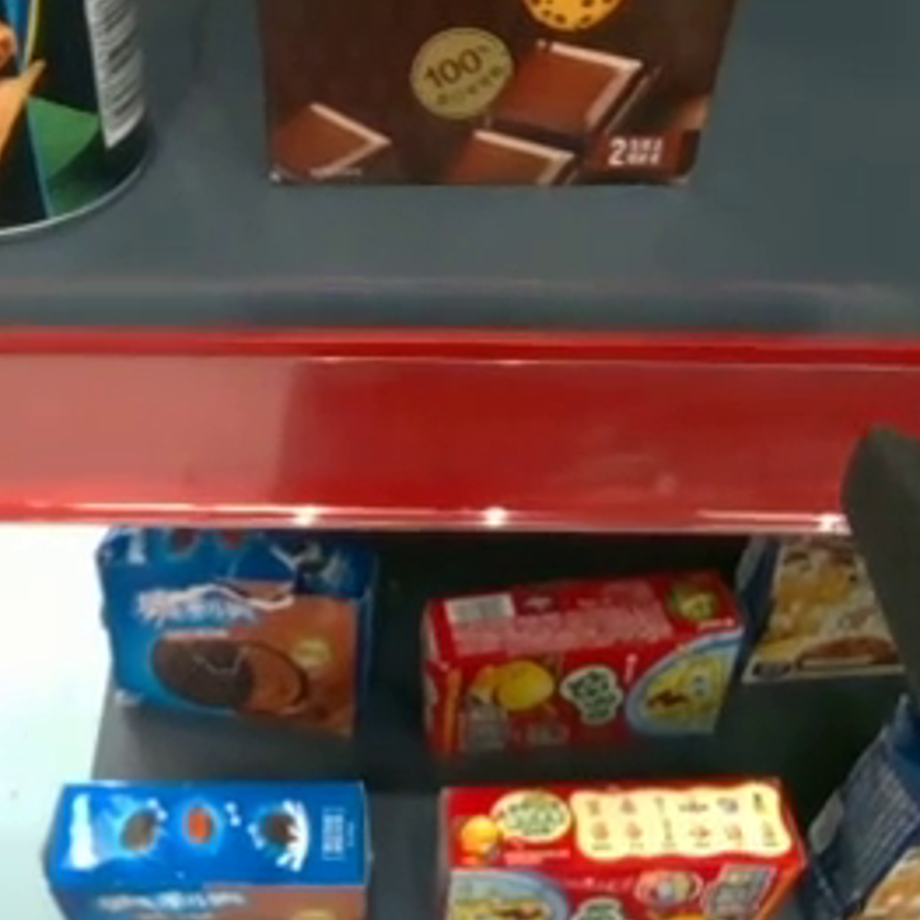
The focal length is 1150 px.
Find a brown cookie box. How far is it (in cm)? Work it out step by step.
Position in the image: (351, 5)
Opposite edges: (264, 31), (725, 31)
Span in the image = 725 - 264 = 461 px
Actual span ≈ 8.4 cm
Distance = focal length * actual span / span in the image = 1150 * 8.4 / 461 = 21.0 cm
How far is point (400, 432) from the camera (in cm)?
21.6
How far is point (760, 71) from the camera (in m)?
0.256
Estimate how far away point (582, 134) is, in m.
0.222
